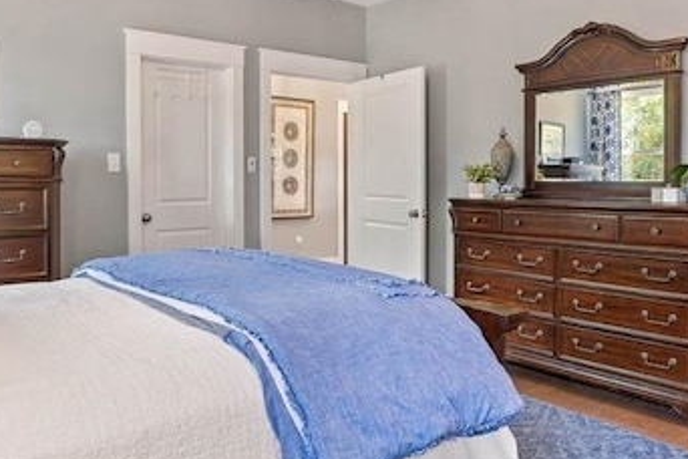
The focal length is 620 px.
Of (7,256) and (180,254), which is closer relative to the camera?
(180,254)

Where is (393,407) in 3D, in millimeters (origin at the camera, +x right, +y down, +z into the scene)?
(108, 401, 1452)

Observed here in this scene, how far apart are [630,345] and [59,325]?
2780 mm

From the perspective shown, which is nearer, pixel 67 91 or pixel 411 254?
pixel 67 91

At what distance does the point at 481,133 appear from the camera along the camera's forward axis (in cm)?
443

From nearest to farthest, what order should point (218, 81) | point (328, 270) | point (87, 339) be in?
point (87, 339) → point (328, 270) → point (218, 81)

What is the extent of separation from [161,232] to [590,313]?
107 inches

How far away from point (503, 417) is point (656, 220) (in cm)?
196

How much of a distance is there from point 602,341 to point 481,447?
1917 mm

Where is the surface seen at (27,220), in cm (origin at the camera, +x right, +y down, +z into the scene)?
(-161, -5, 308)

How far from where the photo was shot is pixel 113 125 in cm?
392

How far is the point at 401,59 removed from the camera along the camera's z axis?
497 cm

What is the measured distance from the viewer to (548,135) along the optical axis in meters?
4.02

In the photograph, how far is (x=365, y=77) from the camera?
5.25 metres

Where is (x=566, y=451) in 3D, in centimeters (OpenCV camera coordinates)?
(92, 92, 273)

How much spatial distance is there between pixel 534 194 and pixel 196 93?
7.91 feet

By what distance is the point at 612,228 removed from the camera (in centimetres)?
330

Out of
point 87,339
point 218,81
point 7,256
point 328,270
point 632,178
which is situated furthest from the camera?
point 218,81

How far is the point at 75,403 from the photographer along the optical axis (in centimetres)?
111

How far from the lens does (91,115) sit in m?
3.82

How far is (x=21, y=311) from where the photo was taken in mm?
1747

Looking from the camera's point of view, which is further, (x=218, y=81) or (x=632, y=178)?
(x=218, y=81)

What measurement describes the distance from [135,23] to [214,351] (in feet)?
10.7
